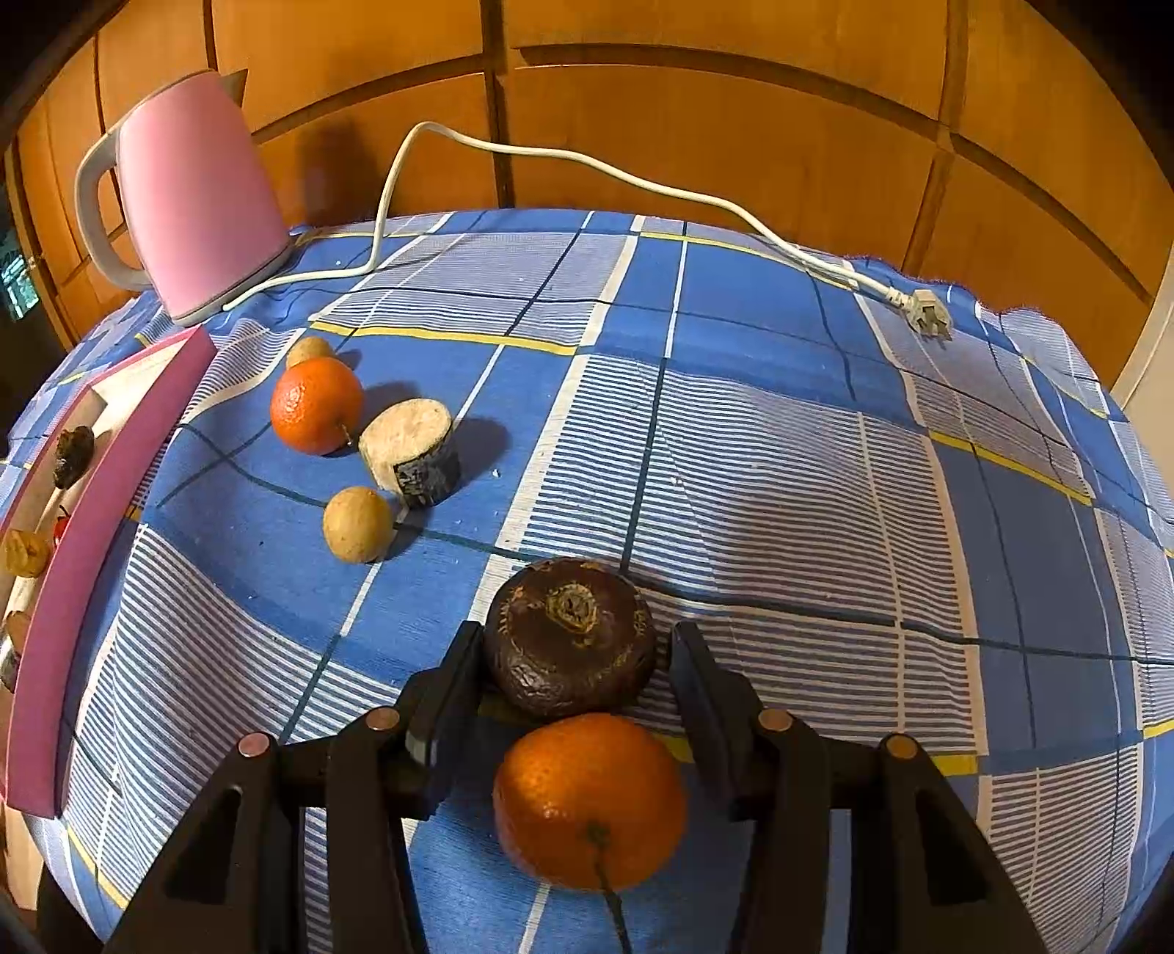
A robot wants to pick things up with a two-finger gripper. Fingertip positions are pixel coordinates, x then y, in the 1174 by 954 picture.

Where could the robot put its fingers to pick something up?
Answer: [[264, 448], [393, 396]]

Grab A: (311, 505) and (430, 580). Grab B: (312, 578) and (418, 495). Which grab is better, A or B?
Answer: A

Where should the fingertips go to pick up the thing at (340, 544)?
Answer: [[315, 506], [429, 573]]

